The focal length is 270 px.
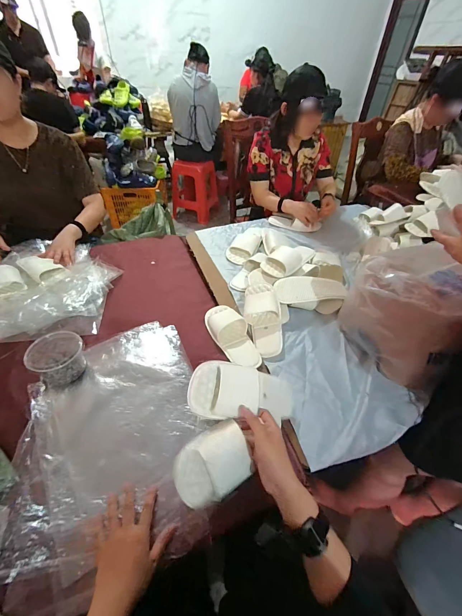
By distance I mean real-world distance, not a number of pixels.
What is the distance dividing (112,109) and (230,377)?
254.2 centimetres

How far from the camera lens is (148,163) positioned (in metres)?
1.947

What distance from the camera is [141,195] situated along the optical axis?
77.78 inches

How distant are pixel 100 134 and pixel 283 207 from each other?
182.1 cm

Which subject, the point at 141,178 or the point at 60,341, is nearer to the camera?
the point at 60,341

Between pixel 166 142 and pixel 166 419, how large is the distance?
103.22 inches

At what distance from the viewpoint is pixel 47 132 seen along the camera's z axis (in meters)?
0.968

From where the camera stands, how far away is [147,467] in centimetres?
50.4

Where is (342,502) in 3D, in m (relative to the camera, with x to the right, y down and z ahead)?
(0.369, 0.643, 0.876)

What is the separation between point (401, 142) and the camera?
1.213m

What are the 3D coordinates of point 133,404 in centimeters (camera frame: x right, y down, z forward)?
(-21.4, 21.2, 58.3)

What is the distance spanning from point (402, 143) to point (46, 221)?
161.0cm

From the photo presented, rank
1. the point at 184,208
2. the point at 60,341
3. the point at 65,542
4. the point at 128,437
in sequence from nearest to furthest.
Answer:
the point at 65,542, the point at 128,437, the point at 60,341, the point at 184,208

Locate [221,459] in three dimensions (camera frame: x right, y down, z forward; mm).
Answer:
(-16, 249, 436)

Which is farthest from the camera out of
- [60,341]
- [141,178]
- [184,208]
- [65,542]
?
[184,208]

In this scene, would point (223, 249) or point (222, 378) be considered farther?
point (223, 249)

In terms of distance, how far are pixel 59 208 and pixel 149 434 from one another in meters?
1.041

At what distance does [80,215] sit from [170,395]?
2.685 ft

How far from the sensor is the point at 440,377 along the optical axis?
0.567 meters

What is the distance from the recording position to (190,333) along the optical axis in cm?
73.1

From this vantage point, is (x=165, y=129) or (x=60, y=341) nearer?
(x=60, y=341)

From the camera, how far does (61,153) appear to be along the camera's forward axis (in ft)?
3.318

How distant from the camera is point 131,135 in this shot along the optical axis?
1871 millimetres
